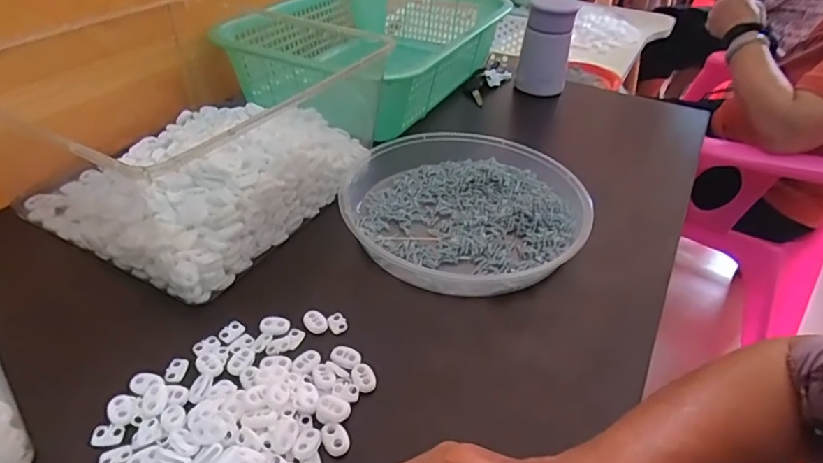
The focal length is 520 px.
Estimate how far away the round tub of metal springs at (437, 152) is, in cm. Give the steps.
Edge pixels: (339, 210), (594, 210)
Actual span ~ 24.8 cm
Span in pixels = 594 - 339 = 255 px
Depth = focal length * actual span / span in pixels = 520 * 24.8 / 255 = 50.6 cm
